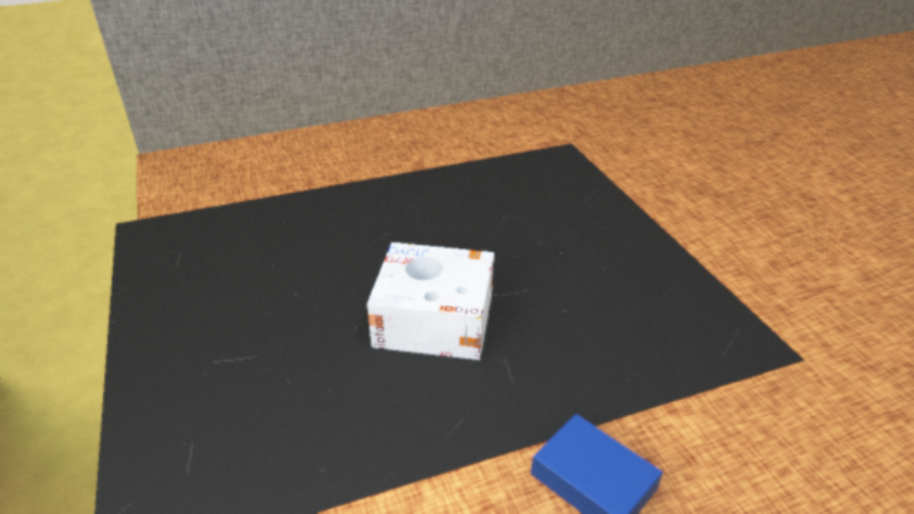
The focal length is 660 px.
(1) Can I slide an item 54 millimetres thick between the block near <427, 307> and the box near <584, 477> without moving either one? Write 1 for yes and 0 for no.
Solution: 1
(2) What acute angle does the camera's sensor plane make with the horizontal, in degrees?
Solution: about 53 deg
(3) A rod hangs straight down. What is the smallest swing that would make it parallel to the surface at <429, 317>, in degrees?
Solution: about 1 deg
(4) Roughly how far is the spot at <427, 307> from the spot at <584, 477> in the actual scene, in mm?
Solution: about 164 millimetres
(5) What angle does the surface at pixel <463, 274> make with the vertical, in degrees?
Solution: about 90 deg
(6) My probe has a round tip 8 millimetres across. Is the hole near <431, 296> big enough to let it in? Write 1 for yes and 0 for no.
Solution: 1
